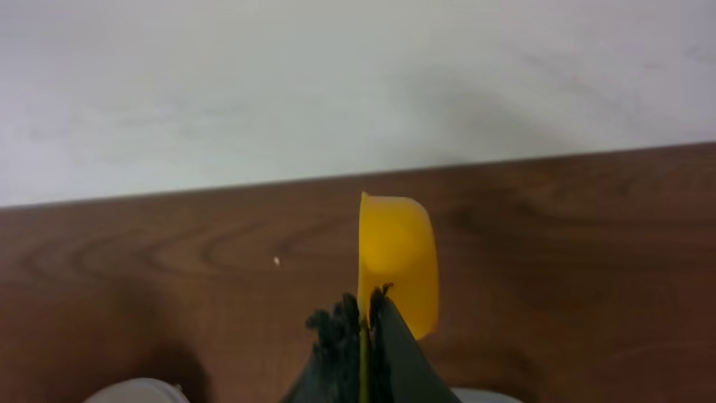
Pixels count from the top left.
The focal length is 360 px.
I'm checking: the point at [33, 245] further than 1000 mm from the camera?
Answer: No.
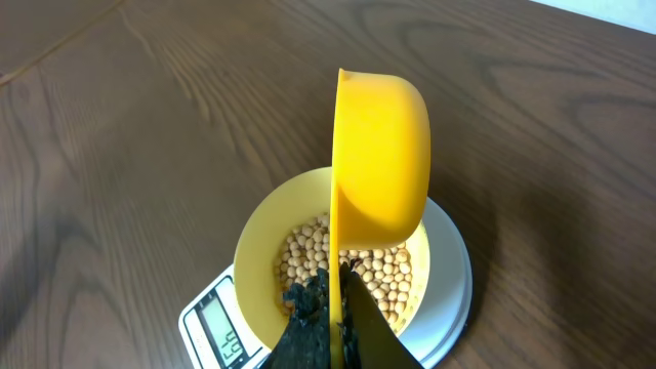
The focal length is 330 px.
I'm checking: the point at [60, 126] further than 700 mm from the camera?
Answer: No.
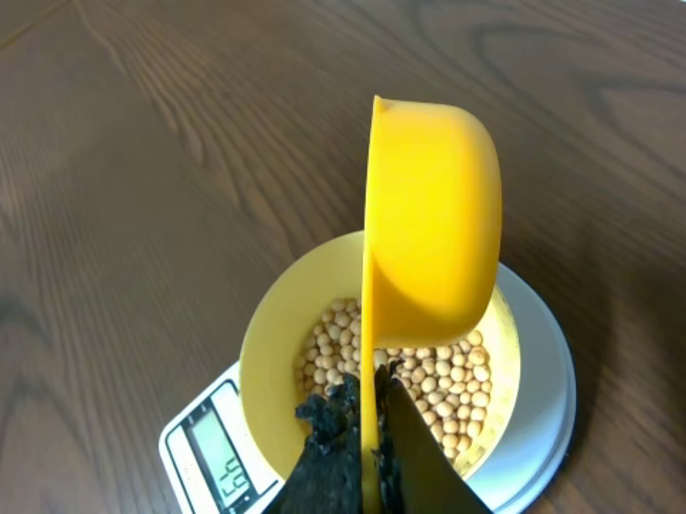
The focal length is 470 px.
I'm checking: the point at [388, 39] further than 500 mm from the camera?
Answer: No.
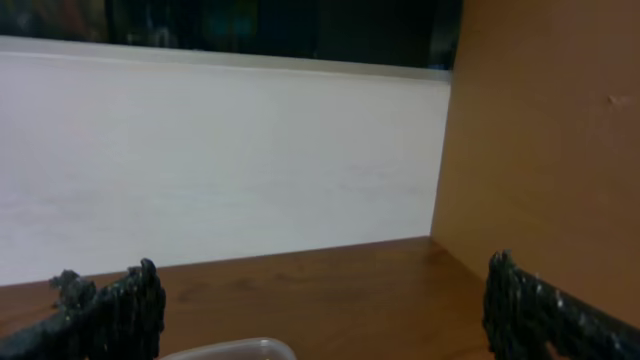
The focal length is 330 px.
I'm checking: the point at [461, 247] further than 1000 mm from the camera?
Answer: No.
